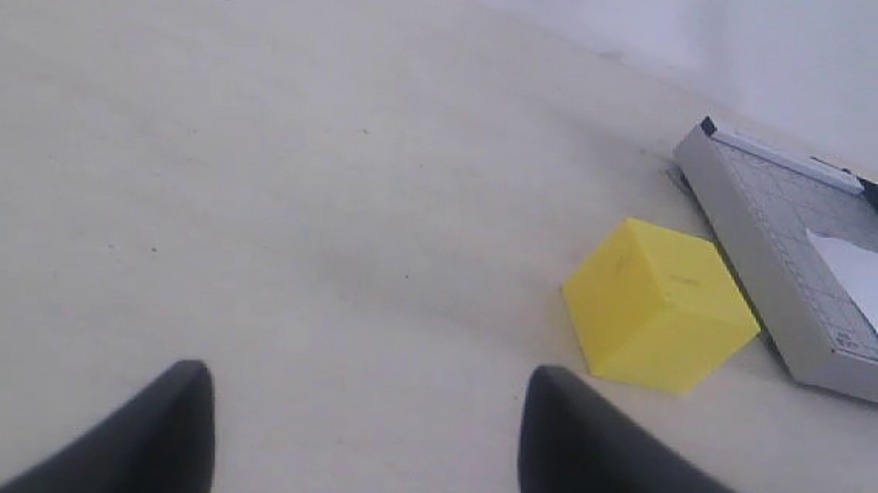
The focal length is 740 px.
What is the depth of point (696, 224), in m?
0.552
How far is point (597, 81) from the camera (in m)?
0.658
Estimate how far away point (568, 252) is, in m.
0.456
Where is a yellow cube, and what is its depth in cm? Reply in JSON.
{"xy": [659, 312], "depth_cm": 35.3}
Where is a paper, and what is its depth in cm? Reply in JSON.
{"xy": [852, 263], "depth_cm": 52.8}
